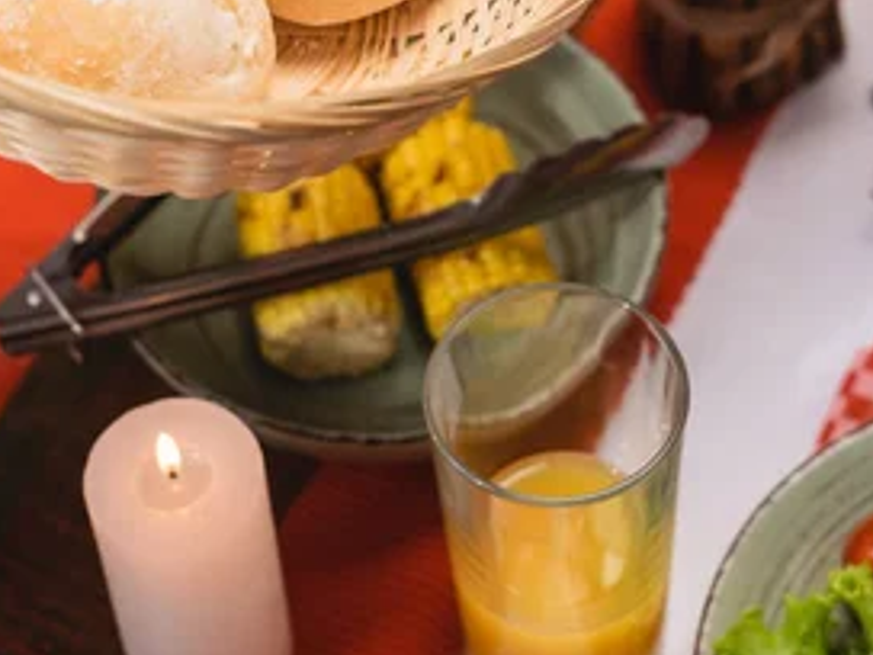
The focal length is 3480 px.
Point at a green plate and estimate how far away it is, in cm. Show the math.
Location: (396, 390)
Endpoints: (178, 390), (640, 113)
Apparent size = sqrt((640 - 178)**2 + (390 - 113)**2) = 539 px
Real size ~ 19.3 cm
Distance = focal length * real size / apparent size = 3480 * 19.3 / 539 = 124.6 cm
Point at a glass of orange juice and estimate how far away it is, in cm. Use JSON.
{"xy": [560, 499], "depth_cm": 107.0}
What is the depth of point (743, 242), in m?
1.30
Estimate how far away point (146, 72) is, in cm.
104.9
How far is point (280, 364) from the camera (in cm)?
123.2
